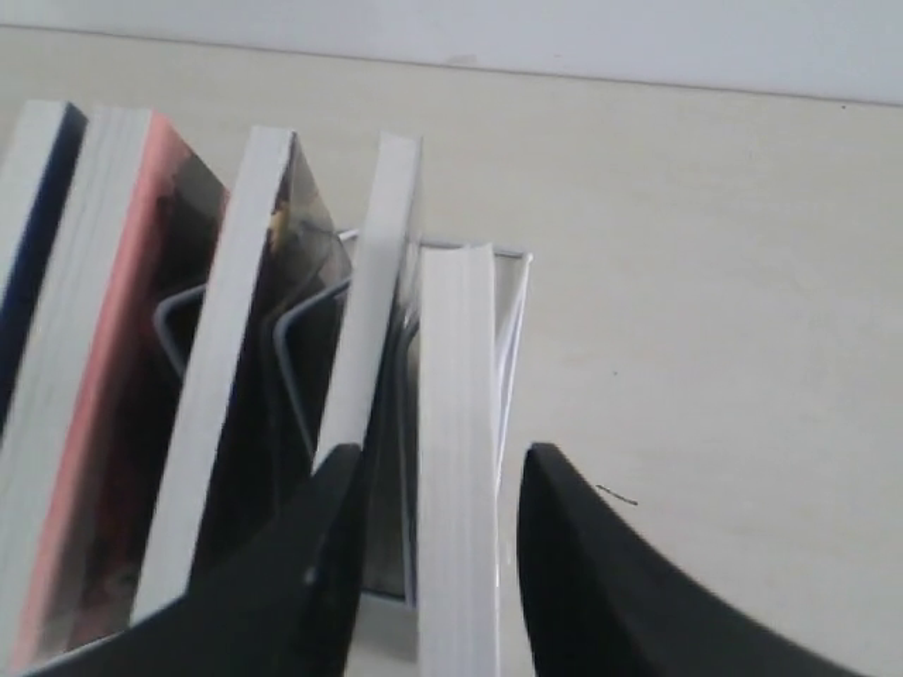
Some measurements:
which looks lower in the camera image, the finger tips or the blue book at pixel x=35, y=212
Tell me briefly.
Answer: The finger tips are lower in the camera image.
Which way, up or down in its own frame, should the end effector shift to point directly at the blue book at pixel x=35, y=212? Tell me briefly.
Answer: It's up.
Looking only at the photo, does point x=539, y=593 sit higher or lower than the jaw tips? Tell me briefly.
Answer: In the photo, point x=539, y=593 appears lower than the jaw tips.
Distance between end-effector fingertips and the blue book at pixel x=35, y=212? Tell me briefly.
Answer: Around 14.5cm, I'd say.
